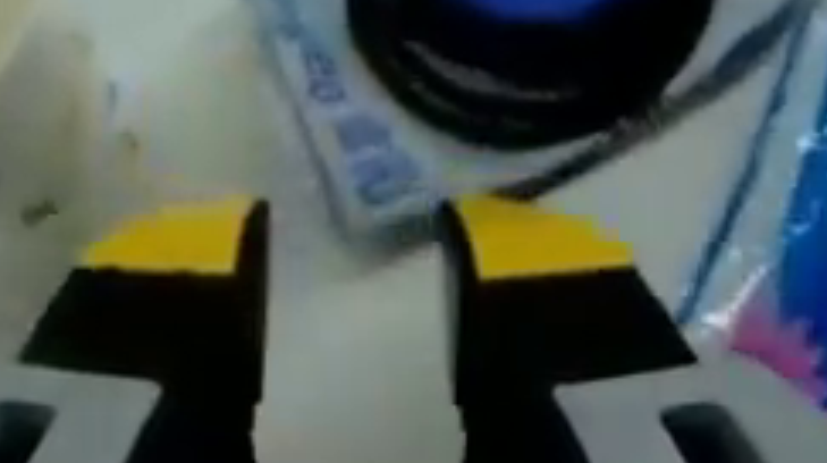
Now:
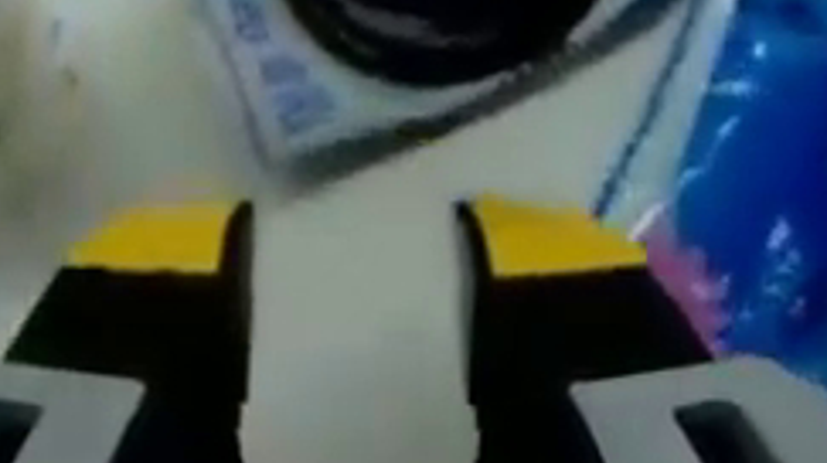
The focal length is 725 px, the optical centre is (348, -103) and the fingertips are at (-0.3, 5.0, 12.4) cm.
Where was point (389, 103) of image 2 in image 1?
[477, 169]
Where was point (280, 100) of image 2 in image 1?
[361, 168]
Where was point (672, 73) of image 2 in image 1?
[772, 125]
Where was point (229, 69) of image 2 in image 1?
[302, 131]
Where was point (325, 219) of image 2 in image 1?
[407, 286]
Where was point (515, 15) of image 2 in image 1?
[608, 67]
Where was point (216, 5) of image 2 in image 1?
[286, 59]
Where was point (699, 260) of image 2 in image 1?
[804, 329]
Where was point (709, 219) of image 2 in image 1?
[813, 280]
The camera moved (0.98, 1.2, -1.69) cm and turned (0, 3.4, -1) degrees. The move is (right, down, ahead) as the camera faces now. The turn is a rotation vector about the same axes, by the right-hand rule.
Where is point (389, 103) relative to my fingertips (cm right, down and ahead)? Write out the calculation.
In image 1: (477, 169)
Lens distortion: too large to triangulate
Depth by eye ≈ 18.3 cm
Right of the camera ≈ 1.1 cm
Down from the camera ≈ 5.4 cm
Offset = (right, down, depth) - fingertips = (1.1, 5.4, 18.3) - (-0.3, 5.0, 12.4) = (1.4, 0.4, 5.9) cm
Between the fingers? no
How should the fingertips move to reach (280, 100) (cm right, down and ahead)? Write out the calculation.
In image 1: (361, 168)
Lens distortion: too large to triangulate
Depth by eye ≈ 18.0 cm
Right of the camera ≈ -1.7 cm
Down from the camera ≈ 5.2 cm
Offset = (right, down, depth) - fingertips = (-1.7, 5.2, 18.0) - (-0.3, 5.0, 12.4) = (-1.4, 0.2, 5.6) cm
Between the fingers? no
